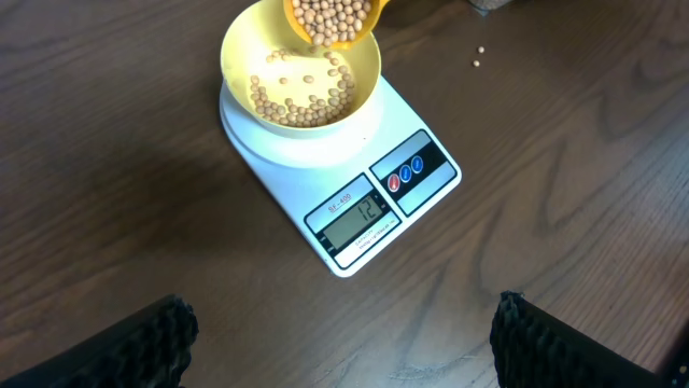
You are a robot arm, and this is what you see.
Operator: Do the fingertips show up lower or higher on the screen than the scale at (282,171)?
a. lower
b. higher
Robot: a
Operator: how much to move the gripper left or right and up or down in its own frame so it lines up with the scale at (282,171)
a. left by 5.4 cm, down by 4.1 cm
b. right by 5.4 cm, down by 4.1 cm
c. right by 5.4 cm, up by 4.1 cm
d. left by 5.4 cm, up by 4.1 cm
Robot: a
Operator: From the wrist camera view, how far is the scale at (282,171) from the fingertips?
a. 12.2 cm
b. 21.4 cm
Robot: b
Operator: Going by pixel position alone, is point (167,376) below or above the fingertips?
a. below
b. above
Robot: a
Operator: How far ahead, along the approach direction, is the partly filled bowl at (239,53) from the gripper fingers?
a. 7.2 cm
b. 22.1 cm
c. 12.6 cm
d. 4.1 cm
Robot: b
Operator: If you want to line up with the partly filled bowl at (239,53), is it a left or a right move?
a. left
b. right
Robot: a
